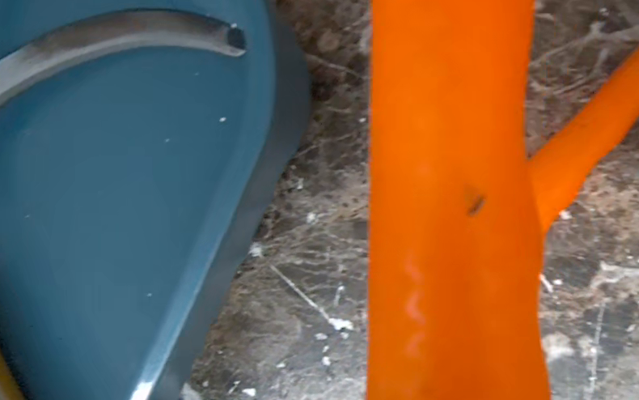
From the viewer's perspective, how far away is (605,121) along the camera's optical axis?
18.4 cm

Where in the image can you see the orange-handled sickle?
(448, 120)

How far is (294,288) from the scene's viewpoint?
0.245m

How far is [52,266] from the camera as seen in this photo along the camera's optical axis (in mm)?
277

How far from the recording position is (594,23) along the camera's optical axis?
194mm

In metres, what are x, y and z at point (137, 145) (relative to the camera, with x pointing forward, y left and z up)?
(0.260, 0.072, 0.021)

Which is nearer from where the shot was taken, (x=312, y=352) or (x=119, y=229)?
(x=312, y=352)

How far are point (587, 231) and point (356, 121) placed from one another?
10.4cm

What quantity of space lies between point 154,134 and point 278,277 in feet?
0.250

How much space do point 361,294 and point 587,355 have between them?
98mm

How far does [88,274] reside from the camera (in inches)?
10.73

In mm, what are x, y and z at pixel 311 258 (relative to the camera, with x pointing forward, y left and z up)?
(241, 1, -24)

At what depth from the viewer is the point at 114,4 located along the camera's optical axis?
0.258m

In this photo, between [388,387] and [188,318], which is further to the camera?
[188,318]

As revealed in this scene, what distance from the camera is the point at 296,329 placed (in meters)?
0.246

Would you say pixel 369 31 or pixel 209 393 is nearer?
pixel 369 31

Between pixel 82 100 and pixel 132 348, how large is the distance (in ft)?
0.335

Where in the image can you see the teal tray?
[125, 214]

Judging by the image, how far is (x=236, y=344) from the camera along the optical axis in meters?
0.256
